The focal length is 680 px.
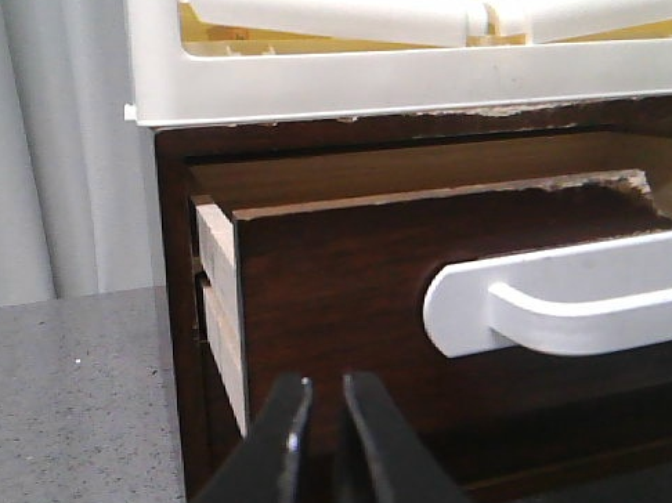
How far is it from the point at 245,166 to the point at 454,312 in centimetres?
13.4

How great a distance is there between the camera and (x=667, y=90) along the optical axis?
0.350 meters

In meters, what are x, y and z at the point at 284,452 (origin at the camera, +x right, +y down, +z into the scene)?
(-0.006, 0.025, 0.086)

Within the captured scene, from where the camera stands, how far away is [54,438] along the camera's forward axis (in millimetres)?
479

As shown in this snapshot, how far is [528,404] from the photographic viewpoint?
0.235 m

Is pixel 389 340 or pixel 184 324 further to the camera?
pixel 184 324

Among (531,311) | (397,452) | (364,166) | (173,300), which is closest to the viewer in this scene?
(397,452)

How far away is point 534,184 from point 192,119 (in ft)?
0.478

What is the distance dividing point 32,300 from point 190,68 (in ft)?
1.955

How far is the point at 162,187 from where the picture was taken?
0.903ft

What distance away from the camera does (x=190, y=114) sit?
283mm

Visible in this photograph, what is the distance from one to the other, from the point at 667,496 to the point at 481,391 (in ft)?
0.690

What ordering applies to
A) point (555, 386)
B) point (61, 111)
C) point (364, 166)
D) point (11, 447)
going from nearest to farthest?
point (555, 386) < point (364, 166) < point (11, 447) < point (61, 111)

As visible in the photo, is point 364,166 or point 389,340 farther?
point 364,166

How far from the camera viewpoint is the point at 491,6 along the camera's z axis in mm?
328

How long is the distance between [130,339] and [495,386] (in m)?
0.499

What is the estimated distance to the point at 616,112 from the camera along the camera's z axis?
336 mm

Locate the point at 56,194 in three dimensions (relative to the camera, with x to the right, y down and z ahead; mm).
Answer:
(-322, -66, 779)

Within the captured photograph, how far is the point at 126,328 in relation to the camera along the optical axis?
0.688 metres

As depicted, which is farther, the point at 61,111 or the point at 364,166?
the point at 61,111

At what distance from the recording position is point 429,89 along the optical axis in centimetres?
31.3

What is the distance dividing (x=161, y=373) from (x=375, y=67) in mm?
366

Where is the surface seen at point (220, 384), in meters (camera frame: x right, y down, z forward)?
(-0.052, 0.060, 0.308)
